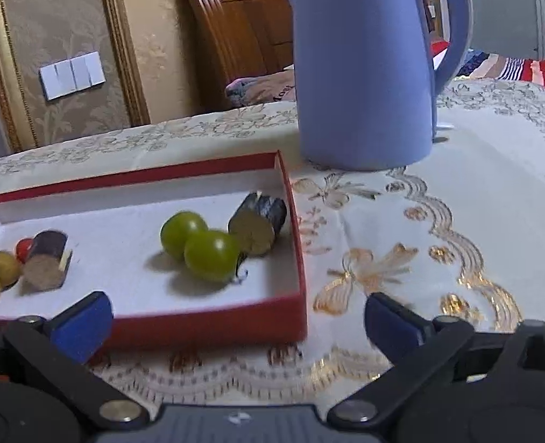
Depth-wise, of the tall lavender-blue plastic kettle near <362, 56> and the surface at <266, 373>, the nearer is the surface at <266, 373>.
Out of the surface at <266, 8> and the cream gold-embroidered tablecloth near <492, 202>, closest to the camera is the cream gold-embroidered tablecloth near <492, 202>.
The surface at <431, 91> lies at roughly 38 cm from the camera.
The camera's distance to the surface at <305, 9> comes out to 35 cm.
In the comparison between the surface at <302, 389> and the surface at <267, 7>, the closer to the camera is the surface at <302, 389>.
